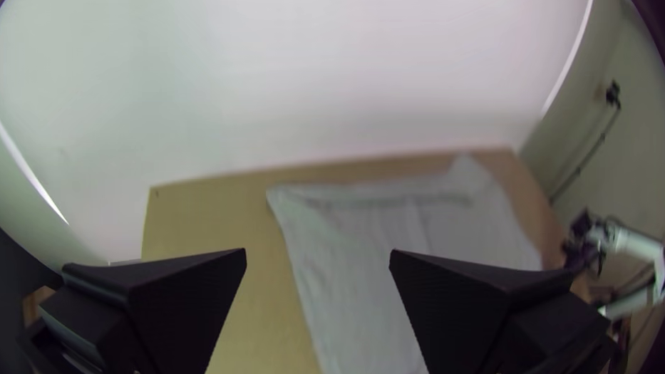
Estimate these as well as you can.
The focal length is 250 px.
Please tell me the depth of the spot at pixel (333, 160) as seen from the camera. As far as I can tell, the spot at pixel (333, 160) is 59 cm from the camera.
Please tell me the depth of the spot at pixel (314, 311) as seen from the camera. As far as I can tell, the spot at pixel (314, 311) is 37 cm from the camera.
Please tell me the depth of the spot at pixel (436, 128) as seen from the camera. As far as I can tell, the spot at pixel (436, 128) is 65 cm from the camera.
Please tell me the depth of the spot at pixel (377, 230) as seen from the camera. As far as I can tell, the spot at pixel (377, 230) is 49 cm from the camera.
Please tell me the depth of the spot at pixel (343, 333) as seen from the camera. As far as I can tell, the spot at pixel (343, 333) is 35 cm from the camera.
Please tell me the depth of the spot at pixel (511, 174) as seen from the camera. As far as I can tell, the spot at pixel (511, 174) is 69 cm from the camera.
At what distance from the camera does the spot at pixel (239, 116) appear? Looking through the camera, the spot at pixel (239, 116) is about 43 cm away.
